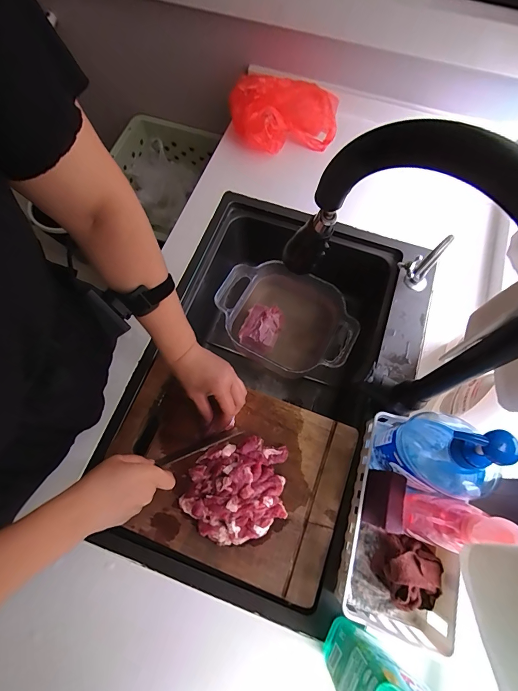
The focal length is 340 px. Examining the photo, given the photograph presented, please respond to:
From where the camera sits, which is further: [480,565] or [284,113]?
[284,113]

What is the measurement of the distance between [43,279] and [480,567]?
18.17 inches

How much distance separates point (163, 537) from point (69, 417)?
8.76 inches

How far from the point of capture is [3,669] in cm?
45.3

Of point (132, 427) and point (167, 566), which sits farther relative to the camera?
point (132, 427)

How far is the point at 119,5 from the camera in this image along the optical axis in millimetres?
868

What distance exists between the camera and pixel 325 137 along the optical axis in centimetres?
73.5

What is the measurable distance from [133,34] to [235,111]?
0.46 m

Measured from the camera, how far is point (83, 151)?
309 millimetres

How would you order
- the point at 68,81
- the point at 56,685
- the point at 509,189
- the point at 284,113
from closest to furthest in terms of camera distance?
the point at 509,189, the point at 68,81, the point at 56,685, the point at 284,113

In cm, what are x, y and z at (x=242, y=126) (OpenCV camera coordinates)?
(-3.5, -46.8, 72.5)

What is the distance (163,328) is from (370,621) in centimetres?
45.1

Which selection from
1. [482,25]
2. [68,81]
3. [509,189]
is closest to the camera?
[509,189]

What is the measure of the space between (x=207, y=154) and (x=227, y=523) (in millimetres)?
996

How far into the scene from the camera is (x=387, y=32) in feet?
2.07

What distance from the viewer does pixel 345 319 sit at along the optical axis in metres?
0.74

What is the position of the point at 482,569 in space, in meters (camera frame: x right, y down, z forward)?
(0.183, 0.183, 0.277)

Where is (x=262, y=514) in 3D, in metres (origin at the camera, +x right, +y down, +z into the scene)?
(0.005, 0.242, 0.487)

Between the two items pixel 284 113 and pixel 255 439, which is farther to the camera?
pixel 284 113

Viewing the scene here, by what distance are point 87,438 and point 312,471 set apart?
1.149ft

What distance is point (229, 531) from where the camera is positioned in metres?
0.48

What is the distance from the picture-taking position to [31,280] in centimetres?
32.3

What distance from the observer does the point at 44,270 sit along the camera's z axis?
0.32 metres
